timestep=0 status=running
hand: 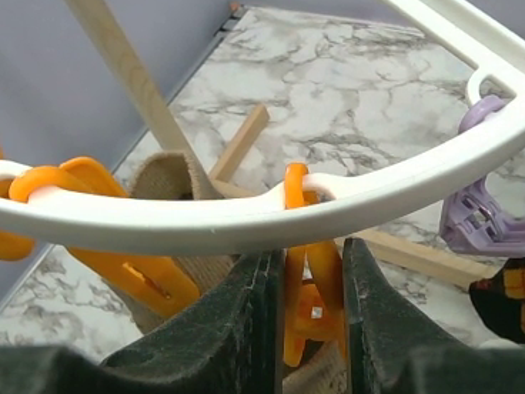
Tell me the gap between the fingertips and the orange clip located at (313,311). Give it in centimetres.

About 1.6 cm.

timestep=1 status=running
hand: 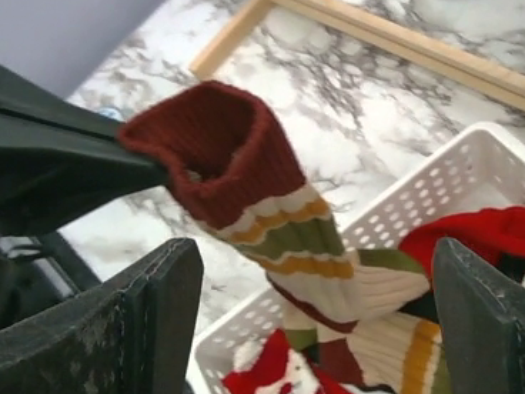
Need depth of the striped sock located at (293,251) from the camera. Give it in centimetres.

The depth is 24.7 cm.

